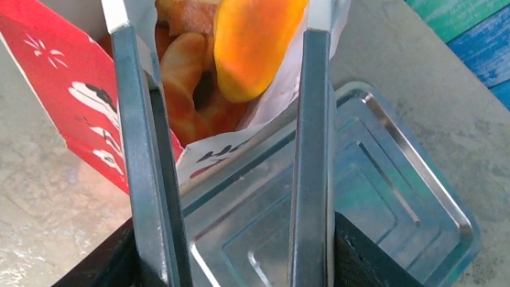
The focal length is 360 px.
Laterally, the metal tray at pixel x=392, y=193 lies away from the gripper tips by 19.4 cm right.
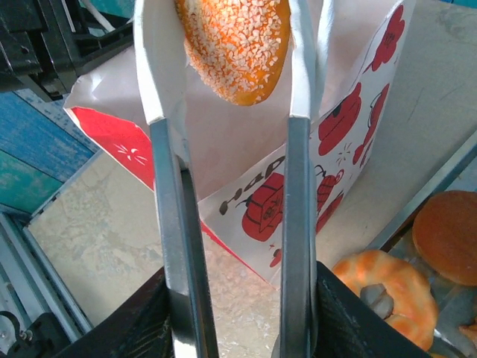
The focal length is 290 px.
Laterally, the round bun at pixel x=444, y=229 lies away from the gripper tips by 19.9 cm right.
